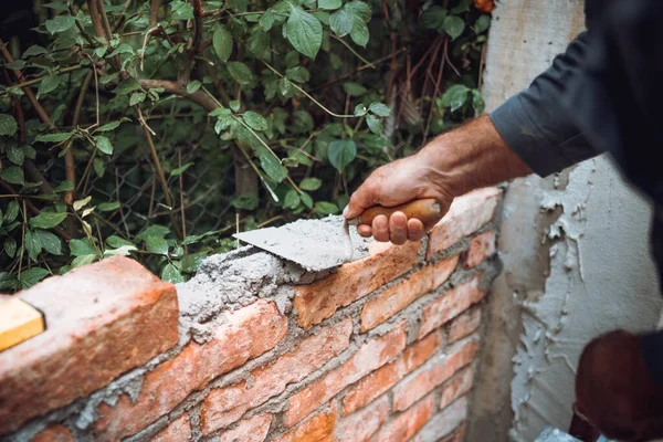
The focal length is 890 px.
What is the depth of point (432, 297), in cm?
124.7
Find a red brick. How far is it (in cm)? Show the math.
Pixel: (274, 377)
Endpoints: (201, 422), (351, 328)
Span in the image = sqrt((351 - 201)^2 + (422 - 328)^2) = 177 px
True span ≈ 20.4 cm
Distance from the camera = focal length * true span / span in the image = 890 * 20.4 / 177 = 102.6 cm
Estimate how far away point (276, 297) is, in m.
1.001
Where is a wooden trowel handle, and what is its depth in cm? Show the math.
Pixel: (410, 211)
Endpoints: (359, 216), (441, 210)
Span in the image = sqrt((441 - 359)^2 + (216 - 210)^2) = 82 px
True span ≈ 9.6 cm
Distance from the camera = focal length * true span / span in the image = 890 * 9.6 / 82 = 104.2 cm
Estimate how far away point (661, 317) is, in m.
1.190
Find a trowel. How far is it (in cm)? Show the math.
Pixel: (330, 235)
Endpoints: (235, 238), (441, 209)
Span in the image = sqrt((441 - 235)^2 + (238 - 209)^2) = 208 px
True span ≈ 24.3 cm
Distance from the camera = focal length * true span / span in the image = 890 * 24.3 / 208 = 104.0 cm
